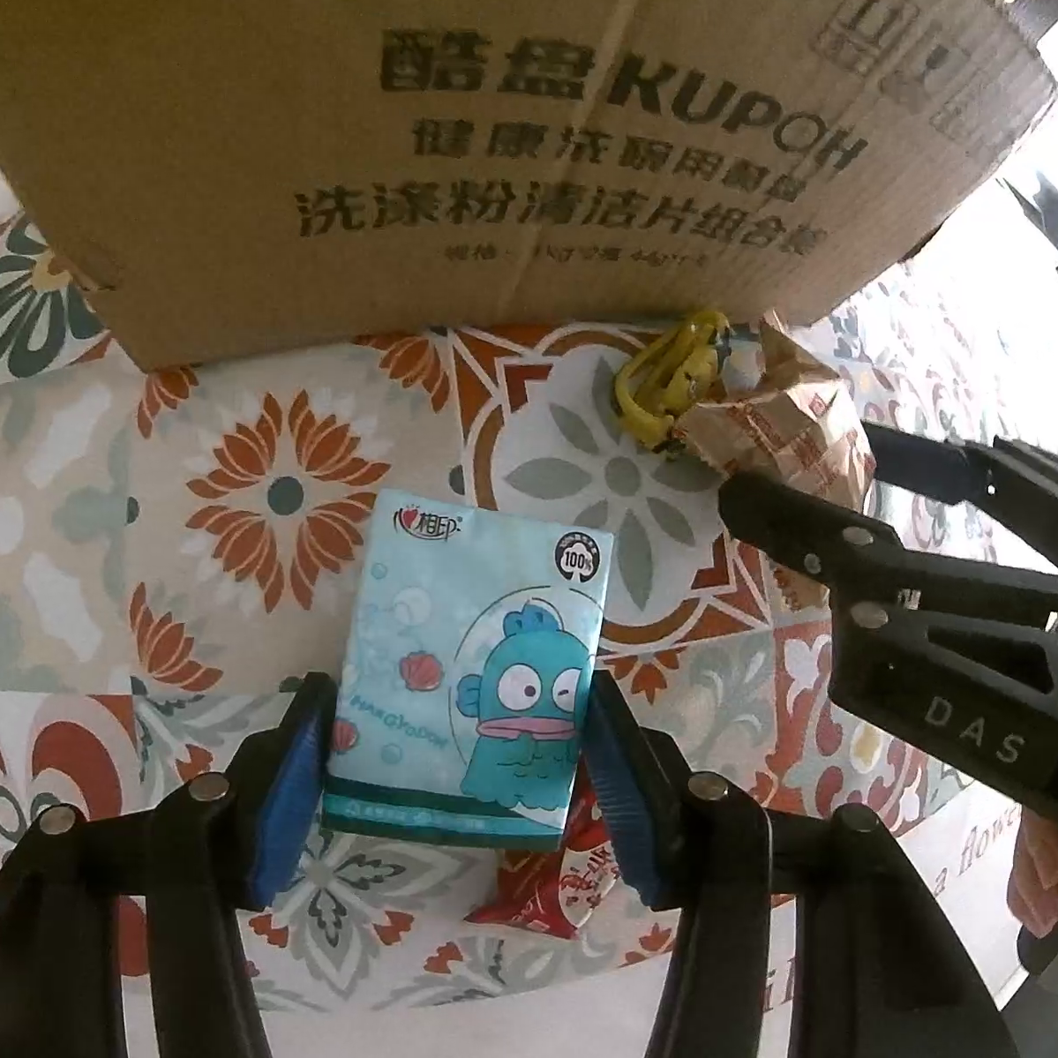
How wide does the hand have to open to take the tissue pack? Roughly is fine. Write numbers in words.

Five centimetres

